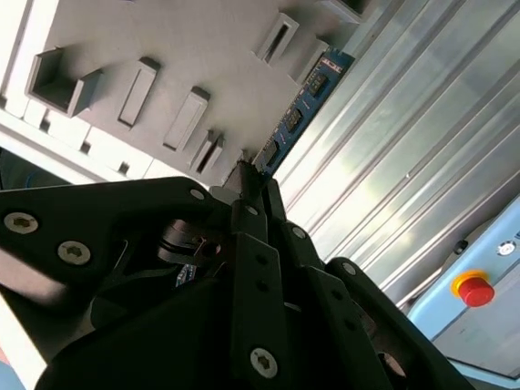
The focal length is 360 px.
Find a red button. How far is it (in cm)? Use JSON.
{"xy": [476, 292], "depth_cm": 34.5}
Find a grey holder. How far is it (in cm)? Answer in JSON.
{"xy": [63, 95], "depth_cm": 28.9}
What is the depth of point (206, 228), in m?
0.117
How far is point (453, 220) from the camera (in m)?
0.372
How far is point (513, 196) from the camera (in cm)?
35.4
